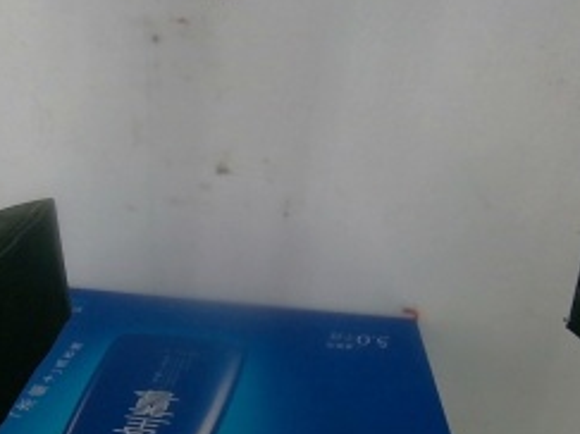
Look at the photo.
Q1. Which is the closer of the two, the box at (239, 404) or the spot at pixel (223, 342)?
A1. Of the box at (239, 404) and the spot at pixel (223, 342), the one in front from the camera's view is the box at (239, 404).

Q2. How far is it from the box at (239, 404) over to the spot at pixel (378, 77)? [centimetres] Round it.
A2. distance from the box at (239, 404) to the spot at pixel (378, 77) is roughly 17 cm

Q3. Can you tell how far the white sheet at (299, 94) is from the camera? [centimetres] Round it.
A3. From the lens, the white sheet at (299, 94) is about 26 cm away.

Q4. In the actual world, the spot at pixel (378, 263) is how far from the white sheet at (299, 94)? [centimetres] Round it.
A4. From the spot at pixel (378, 263) to the white sheet at (299, 94) it is 10 cm.

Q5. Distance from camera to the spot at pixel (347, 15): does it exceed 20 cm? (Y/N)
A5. Y.

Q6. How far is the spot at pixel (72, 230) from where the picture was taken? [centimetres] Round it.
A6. The camera is separated from the spot at pixel (72, 230) by 29 cm.

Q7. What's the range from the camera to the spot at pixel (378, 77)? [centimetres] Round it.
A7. The picture puts the spot at pixel (378, 77) at a depth of 26 cm.

